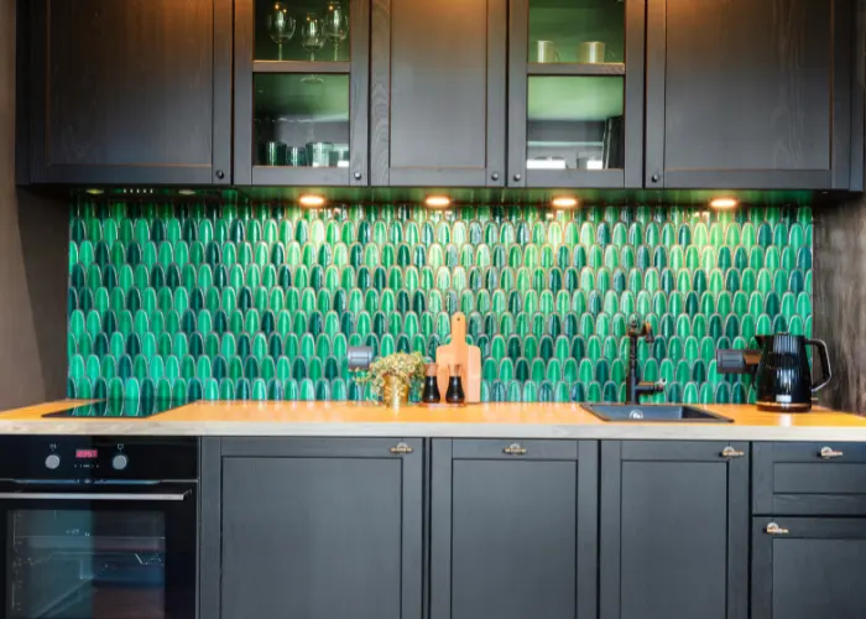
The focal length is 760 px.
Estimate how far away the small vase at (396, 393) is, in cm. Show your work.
Endpoints: (395, 375), (395, 408)
Actual size ~ 11.6 cm
Apparent size = 408 - 375 = 33 px
Depth = focal length * actual size / apparent size = 760 * 11.6 / 33 = 267.2 cm
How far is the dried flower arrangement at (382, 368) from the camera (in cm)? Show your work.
Endpoints: (354, 377), (424, 377)
Actual size ~ 24.5 cm
Apparent size = 424 - 354 = 70 px
Depth = focal length * actual size / apparent size = 760 * 24.5 / 70 = 266.0 cm
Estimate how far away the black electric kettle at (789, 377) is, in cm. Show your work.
Endpoints: (789, 333), (789, 411)
Actual size ~ 26.8 cm
Apparent size = 411 - 333 = 78 px
Depth = focal length * actual size / apparent size = 760 * 26.8 / 78 = 261.1 cm
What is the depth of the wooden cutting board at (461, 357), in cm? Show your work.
Endpoints: (465, 315), (465, 402)
Actual size ~ 32.1 cm
Apparent size = 402 - 315 = 87 px
Depth = focal length * actual size / apparent size = 760 * 32.1 / 87 = 280.4 cm
